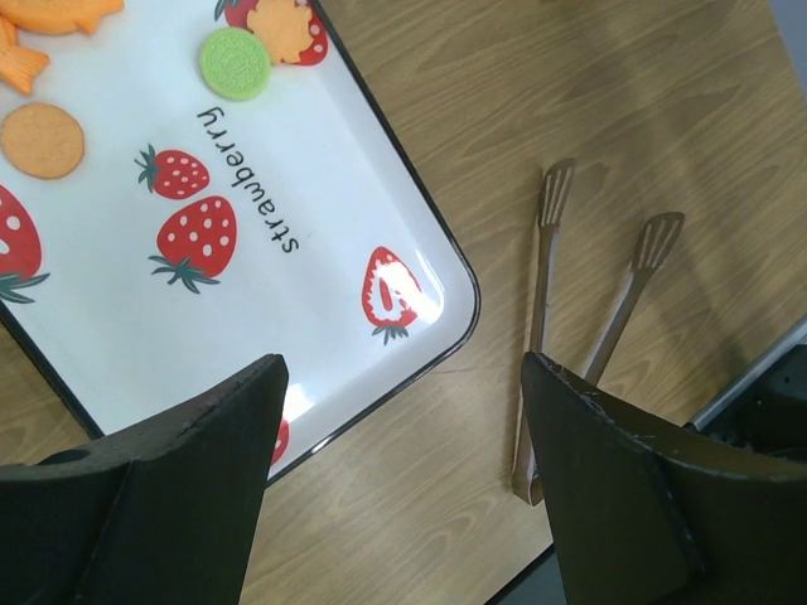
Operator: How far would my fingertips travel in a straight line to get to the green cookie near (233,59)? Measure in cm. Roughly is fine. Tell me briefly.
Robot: approx 27 centimeters
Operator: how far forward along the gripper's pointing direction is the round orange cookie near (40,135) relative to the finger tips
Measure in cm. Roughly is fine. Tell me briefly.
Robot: Something like 18 centimeters.
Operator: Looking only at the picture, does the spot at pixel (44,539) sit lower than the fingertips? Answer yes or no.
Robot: Yes.
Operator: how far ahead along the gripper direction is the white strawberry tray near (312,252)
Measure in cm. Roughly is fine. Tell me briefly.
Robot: 17 centimeters in the pointing direction.
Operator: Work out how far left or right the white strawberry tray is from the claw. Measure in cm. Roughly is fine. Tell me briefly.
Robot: That's 6 centimeters to the left.
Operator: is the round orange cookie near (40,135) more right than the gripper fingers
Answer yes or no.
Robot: no
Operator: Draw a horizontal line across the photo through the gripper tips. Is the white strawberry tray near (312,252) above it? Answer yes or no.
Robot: Yes.
